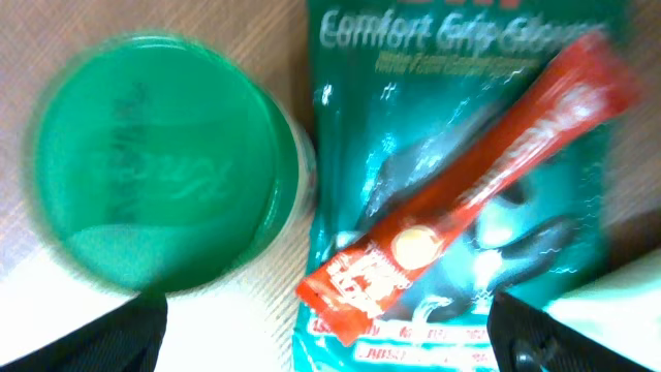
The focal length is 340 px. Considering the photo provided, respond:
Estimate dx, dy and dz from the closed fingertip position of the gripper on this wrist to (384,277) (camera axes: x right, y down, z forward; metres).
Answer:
(0.023, 0.001, 0.036)

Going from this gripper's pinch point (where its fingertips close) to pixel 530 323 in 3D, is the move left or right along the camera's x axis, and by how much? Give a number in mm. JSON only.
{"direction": "right", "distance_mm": 46}

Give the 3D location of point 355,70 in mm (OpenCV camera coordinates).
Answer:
(11, -46, 134)

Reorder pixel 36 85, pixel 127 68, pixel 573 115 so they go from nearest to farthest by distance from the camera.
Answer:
pixel 127 68, pixel 573 115, pixel 36 85

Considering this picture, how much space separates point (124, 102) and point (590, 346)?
0.106 metres

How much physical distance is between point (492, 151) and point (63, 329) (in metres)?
0.224

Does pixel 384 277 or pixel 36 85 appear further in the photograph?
pixel 36 85

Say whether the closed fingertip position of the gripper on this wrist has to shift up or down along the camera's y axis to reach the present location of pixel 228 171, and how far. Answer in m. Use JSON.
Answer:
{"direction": "up", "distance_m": 0.038}

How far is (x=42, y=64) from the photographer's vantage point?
6.68 inches

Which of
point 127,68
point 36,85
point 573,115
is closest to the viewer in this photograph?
point 127,68

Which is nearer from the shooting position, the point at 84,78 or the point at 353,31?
the point at 84,78

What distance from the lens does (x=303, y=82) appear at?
0.514 ft

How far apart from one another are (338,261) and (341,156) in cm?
4.2

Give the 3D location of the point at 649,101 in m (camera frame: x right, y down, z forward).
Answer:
(0.139, -0.036, 0.143)

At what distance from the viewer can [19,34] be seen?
17.0 cm

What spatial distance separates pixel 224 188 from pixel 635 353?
0.179 meters

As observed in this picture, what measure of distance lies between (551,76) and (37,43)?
0.239 meters

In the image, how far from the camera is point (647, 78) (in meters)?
0.143

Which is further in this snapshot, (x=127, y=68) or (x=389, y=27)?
(x=389, y=27)

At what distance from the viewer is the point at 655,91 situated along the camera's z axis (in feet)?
0.470

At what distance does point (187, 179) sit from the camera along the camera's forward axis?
7.2 centimetres

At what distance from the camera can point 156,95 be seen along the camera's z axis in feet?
0.235

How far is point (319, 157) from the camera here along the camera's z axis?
0.457 feet

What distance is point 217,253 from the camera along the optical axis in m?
0.071

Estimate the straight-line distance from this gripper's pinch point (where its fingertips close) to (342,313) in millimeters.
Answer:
44

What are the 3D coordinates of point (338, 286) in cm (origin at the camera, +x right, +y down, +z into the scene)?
(0.4, 4.0, 13.3)

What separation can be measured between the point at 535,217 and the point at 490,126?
0.139ft
